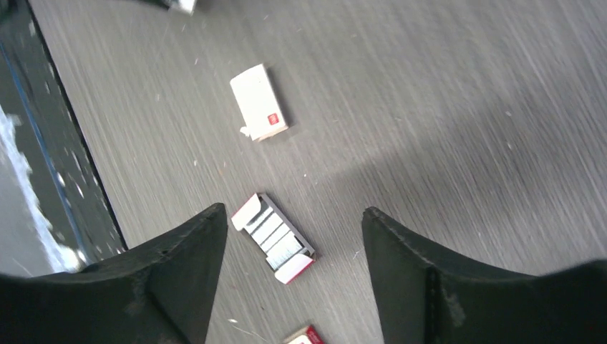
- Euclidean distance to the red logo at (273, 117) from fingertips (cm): 12.0
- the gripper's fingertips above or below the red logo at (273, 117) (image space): below
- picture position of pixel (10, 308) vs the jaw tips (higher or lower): lower
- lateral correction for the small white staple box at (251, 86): left
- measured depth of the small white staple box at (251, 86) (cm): 25.2
